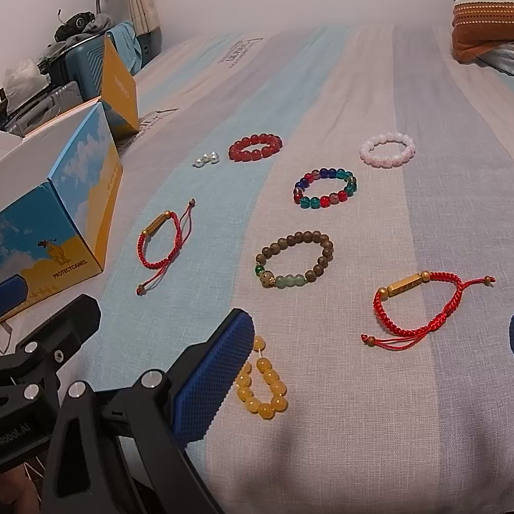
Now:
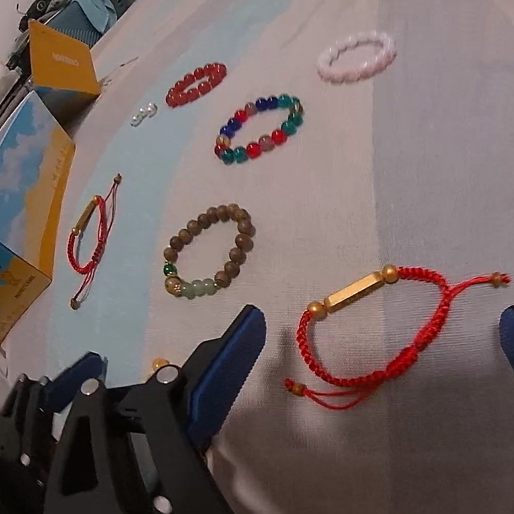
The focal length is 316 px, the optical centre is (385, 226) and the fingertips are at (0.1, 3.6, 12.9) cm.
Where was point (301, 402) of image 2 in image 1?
[371, 350]
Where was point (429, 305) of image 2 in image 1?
[449, 293]
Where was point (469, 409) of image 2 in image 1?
[481, 350]
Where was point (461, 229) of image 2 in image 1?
[464, 255]
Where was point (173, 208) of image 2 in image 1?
[257, 230]
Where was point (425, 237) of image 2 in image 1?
[443, 258]
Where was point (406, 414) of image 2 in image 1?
[442, 352]
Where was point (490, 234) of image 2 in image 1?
[481, 259]
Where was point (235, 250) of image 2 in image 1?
[322, 258]
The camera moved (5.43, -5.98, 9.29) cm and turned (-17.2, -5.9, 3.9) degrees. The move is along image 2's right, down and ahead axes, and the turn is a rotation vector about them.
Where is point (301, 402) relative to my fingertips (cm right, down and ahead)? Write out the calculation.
Match in image 1: (371, 350)
Lens distortion: too large to triangulate
Estimated depth: about 12.2 cm
Right of the camera: about -3.8 cm
Down from the camera: about 7.9 cm
From the fingertips = (right, down, depth) - fingertips = (-3.8, 7.9, 12.2) - (0.1, 3.6, 12.9) = (-3.9, 4.3, -0.7) cm
Between the fingers? no
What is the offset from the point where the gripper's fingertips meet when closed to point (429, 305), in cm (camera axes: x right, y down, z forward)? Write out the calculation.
Match in image 1: (449, 293)
Lens distortion: small
Corrected for the turn = (449, 293) rotated by (17.2, 5.9, -3.9) degrees = (484, 192)
Parallax in y = 192 - 305 = -113 px
Pixels from centre = 192 - 226 = -34 px
Depth = (focal length * move down - pixels from centre * move ahead) / parallax = (316 * (-5.98) - (-34) * 9.29) / (-113) = (-1889.68 - (-315.86)) / (-113) = -1573.82 / (-113) = 13.9 cm
Right of the camera = (x - centre x) * depth / focal length = (429 - 385) * 13.9 / 316 = 1.9 cm
Down from the camera = (y - centre y) * depth / focal length = (305 - 226) * 13.9 / 316 = 3.5 cm
From the fingertips = (right, down, depth) - fingertips = (1.9, 3.5, 13.9) - (0.1, 3.6, 12.9) = (1.8, -0.1, 1.0) cm
Between the fingers? maybe
